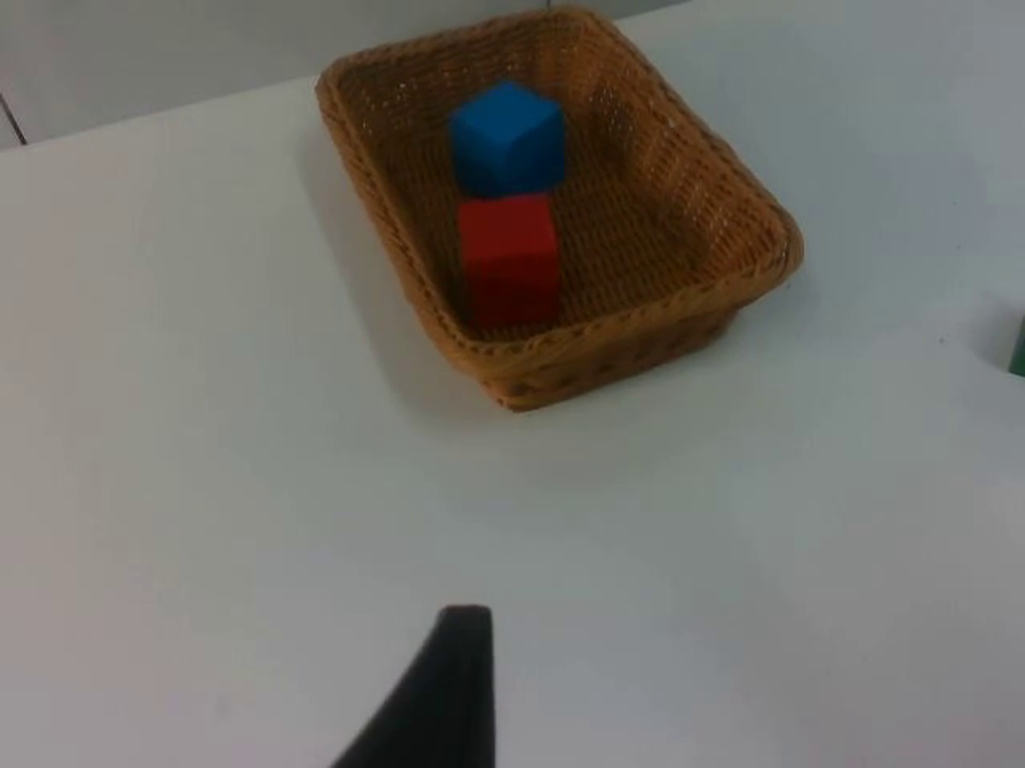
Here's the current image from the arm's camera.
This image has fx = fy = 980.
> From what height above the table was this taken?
39.8 centimeters
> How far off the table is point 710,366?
0.0 centimeters
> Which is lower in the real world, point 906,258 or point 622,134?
Point 906,258
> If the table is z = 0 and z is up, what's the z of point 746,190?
6.6 centimeters
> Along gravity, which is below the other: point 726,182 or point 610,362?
Point 610,362
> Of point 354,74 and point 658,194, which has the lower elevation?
Point 658,194
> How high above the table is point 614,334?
6.3 centimeters
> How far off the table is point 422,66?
5.3 centimeters
